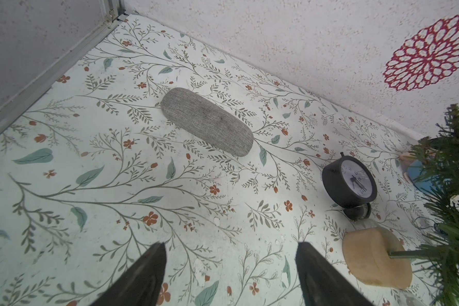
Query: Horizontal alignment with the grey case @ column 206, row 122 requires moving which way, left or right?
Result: left
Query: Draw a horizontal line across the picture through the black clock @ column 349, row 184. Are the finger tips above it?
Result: no
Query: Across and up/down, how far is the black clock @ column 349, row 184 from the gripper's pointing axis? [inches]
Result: right by 7.7 / down by 3.6
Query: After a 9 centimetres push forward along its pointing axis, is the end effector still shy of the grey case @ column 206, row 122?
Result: yes
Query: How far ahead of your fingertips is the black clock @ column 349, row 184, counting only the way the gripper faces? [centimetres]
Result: 17.9
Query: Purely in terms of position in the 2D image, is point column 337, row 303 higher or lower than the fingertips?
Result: lower
